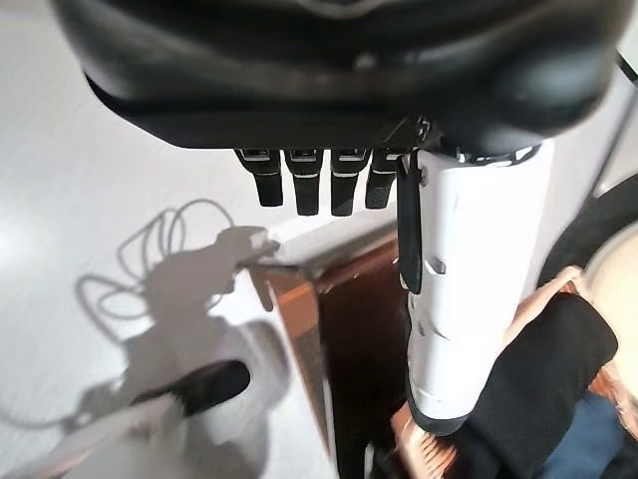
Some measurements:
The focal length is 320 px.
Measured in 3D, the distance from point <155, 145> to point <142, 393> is 407 millimeters.
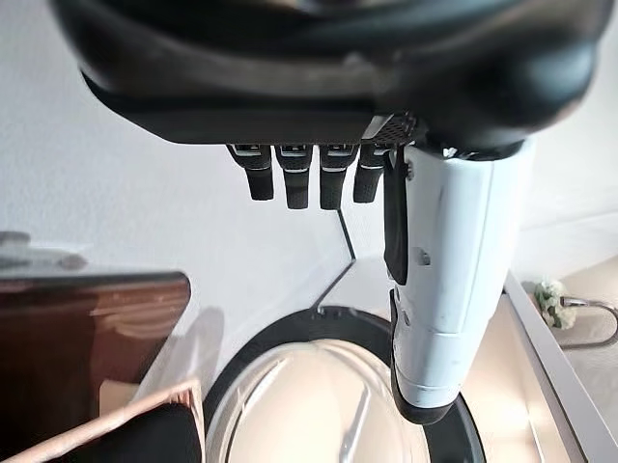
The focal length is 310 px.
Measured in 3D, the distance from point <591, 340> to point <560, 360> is 810 millimeters.
